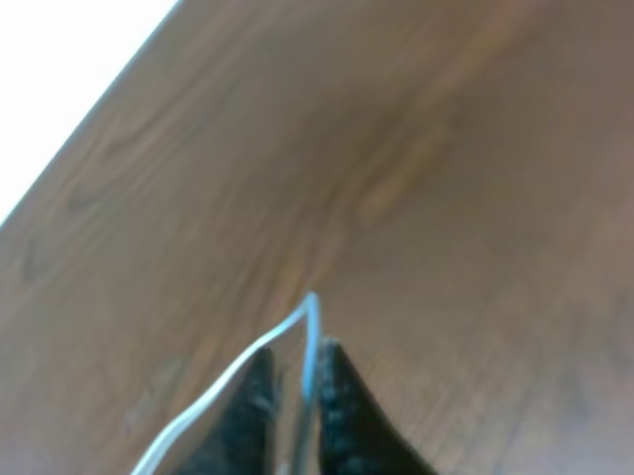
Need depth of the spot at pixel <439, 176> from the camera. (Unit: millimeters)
322 millimeters.
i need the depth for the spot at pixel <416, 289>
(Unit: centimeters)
30.7 centimeters.
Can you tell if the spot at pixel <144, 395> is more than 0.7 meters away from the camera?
No.
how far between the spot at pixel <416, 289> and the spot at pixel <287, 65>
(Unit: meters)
0.239 meters.
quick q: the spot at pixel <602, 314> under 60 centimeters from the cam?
Yes.
